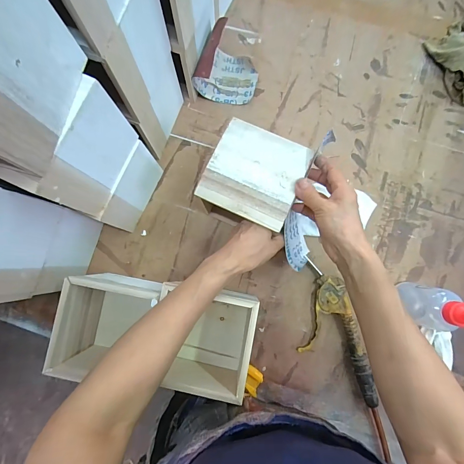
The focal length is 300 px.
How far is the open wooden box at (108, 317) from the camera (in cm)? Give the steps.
Edge pixels: (54, 320), (252, 350)
Actual span ≈ 28.0 cm
Apparent span = √((252 - 54)² + (350 - 320)²) = 200 px
Distance = focal length × actual span / apparent span = 300 × 28.0 / 200 = 42.0 cm
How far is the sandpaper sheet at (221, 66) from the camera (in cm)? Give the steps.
Edge pixels: (224, 16), (224, 103)
Actual span ≈ 14.1 cm
Apparent span = 103 - 16 = 87 px
Distance = focal length × actual span / apparent span = 300 × 14.1 / 87 = 48.6 cm
